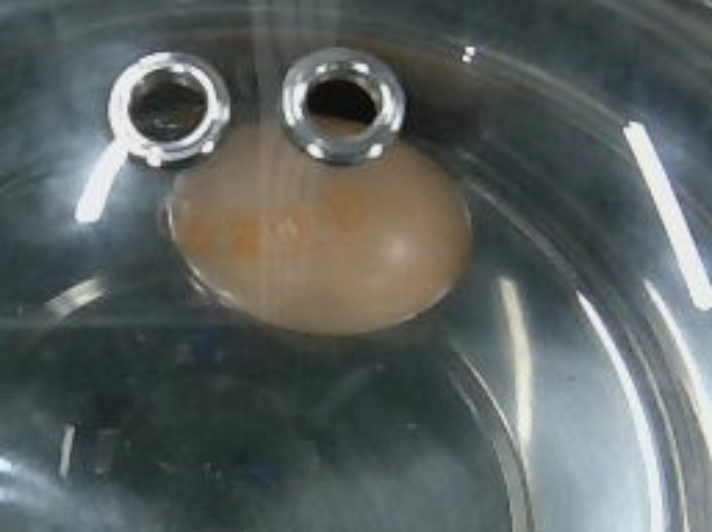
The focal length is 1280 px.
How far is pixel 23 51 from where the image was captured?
218mm

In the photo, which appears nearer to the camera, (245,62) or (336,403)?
(245,62)

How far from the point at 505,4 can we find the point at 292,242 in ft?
0.209

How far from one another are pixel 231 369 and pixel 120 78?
0.076 metres

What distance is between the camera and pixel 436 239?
10.13 inches

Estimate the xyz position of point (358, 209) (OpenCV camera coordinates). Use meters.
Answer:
(0.000, -0.011, 0.253)

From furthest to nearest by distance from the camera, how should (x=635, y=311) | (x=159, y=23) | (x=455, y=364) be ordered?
(x=455, y=364), (x=635, y=311), (x=159, y=23)

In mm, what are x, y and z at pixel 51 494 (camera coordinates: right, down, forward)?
(-67, 50, 275)

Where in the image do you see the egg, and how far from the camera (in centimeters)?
(317,236), 25.5 centimeters

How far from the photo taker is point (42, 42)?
0.219m

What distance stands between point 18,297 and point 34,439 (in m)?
0.033

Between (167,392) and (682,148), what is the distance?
0.388 feet

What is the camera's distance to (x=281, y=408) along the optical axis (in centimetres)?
28.3

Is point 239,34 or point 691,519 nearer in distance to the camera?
point 239,34

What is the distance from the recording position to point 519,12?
22.1 centimetres

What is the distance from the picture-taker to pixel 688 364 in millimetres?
257

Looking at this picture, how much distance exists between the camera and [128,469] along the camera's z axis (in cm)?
27.9

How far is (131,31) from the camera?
0.224m
